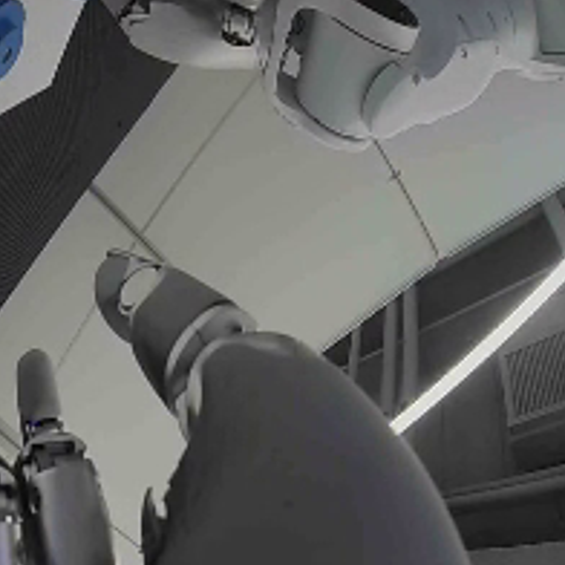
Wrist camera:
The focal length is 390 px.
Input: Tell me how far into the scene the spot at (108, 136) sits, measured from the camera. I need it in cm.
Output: 87.2cm
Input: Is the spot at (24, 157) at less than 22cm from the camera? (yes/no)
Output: no
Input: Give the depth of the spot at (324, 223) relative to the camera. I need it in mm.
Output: 1631mm
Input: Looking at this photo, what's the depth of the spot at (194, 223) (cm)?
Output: 159.7cm
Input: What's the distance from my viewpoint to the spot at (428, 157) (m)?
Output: 1.616m
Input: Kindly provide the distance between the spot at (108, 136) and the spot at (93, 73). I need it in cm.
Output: 40.3cm
